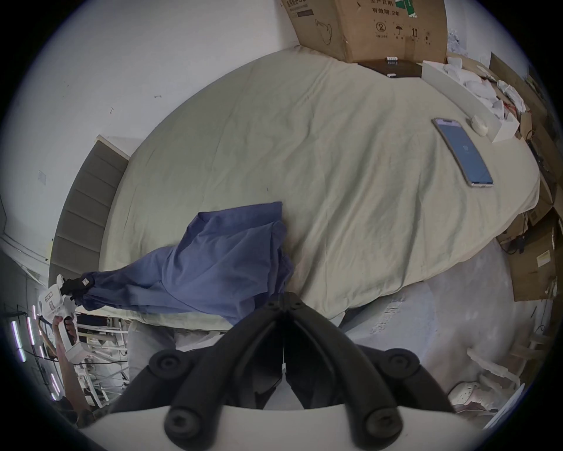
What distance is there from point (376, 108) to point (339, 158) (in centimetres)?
16.4

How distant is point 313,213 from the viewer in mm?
218

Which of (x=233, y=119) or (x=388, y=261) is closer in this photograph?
(x=388, y=261)

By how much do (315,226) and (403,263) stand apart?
119 mm

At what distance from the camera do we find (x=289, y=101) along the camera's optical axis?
1.088ft

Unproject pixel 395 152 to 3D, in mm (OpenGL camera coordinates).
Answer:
(176, 113, -202)

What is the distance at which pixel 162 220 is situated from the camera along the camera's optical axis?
1.119 ft

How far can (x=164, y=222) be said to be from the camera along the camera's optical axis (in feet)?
1.099

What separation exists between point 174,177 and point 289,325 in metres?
0.467

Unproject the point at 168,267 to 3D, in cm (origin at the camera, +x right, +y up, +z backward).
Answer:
(-19.4, -7.1, -23.7)

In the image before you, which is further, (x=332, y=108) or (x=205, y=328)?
(x=332, y=108)

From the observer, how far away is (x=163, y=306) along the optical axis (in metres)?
0.225

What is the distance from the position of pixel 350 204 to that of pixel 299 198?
0.235ft

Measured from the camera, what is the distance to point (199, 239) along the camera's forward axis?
0.242m

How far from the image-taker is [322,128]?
26.5 cm

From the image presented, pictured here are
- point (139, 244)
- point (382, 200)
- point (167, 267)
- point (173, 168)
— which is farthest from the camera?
point (173, 168)

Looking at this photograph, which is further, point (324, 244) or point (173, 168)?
point (173, 168)

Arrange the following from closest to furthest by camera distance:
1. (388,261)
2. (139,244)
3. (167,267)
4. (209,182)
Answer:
(388,261) → (167,267) → (209,182) → (139,244)

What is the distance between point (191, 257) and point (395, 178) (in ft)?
1.040

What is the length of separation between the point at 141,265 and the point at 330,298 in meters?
0.365

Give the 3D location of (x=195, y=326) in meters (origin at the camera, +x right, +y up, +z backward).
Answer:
(-0.147, -0.170, -0.225)

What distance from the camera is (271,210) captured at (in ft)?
0.781

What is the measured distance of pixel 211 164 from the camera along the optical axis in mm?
337
